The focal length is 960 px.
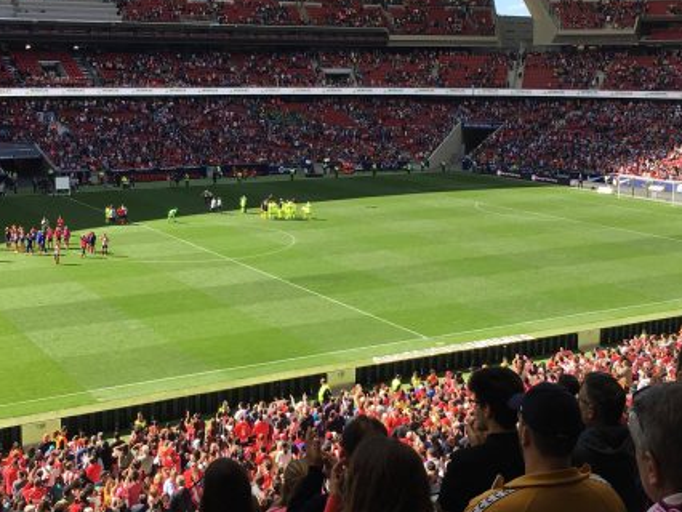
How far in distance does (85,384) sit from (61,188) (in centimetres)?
3157

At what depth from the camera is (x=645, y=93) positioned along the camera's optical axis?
227ft

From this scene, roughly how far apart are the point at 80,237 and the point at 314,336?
16673mm

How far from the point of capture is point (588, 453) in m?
5.16

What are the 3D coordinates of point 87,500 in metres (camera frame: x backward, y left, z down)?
(-13.95, 3.60, 3.45)

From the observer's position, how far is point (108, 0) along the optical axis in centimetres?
6605

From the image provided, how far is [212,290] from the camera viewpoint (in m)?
32.4

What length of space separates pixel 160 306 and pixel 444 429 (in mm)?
15545

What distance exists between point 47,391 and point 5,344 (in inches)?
160

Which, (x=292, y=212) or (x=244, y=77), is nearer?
(x=292, y=212)

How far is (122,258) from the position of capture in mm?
37019

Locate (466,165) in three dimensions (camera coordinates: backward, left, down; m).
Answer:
(-69.47, -9.08, -6.56)

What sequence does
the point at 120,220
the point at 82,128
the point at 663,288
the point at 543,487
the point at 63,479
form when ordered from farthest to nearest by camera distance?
the point at 82,128, the point at 120,220, the point at 663,288, the point at 63,479, the point at 543,487

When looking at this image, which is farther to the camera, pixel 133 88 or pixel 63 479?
pixel 133 88

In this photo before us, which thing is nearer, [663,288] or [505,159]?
[663,288]

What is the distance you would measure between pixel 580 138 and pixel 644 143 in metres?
5.03

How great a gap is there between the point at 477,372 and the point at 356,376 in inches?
696

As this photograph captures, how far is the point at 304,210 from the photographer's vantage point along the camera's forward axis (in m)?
47.1

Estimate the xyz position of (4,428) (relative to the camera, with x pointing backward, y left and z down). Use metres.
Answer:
(-19.00, 6.56, 3.33)

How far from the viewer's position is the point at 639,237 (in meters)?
43.5

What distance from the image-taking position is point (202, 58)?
69.8 m

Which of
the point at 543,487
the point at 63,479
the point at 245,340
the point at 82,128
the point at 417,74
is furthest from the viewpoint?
the point at 417,74

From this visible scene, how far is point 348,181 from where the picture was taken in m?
60.9
